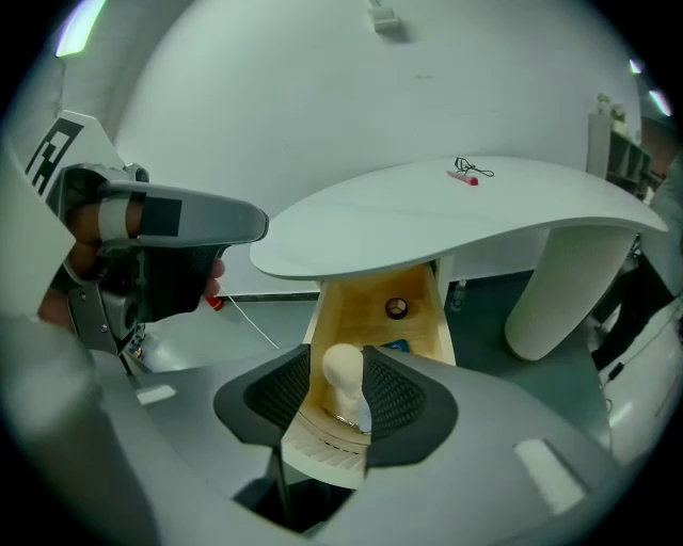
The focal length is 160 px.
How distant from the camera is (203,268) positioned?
0.096 m

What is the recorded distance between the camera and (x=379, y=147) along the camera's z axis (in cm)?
50.9

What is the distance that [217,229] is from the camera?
0.255ft

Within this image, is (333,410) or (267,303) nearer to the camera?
(333,410)

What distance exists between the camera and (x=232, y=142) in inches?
21.64

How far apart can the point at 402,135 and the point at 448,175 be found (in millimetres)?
319

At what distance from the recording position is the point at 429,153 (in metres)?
0.480

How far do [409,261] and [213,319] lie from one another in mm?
1854

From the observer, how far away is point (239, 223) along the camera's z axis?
0.295 feet

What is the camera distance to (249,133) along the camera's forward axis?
1.717ft

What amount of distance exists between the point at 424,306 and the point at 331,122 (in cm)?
68.7

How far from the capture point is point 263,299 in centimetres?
125.3

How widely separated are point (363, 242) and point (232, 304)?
168.0 cm

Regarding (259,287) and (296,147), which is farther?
(259,287)

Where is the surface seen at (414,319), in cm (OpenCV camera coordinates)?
(15.7, 10.4, 31.9)

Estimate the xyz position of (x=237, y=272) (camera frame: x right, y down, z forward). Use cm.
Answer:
(-78.3, 1.4, 109.7)

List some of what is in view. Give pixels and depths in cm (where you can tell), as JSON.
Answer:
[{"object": "wooden drawer", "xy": [367, 303], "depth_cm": 38.5}, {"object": "thick white table leg", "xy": [560, 283]}]

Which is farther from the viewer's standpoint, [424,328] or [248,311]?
[248,311]
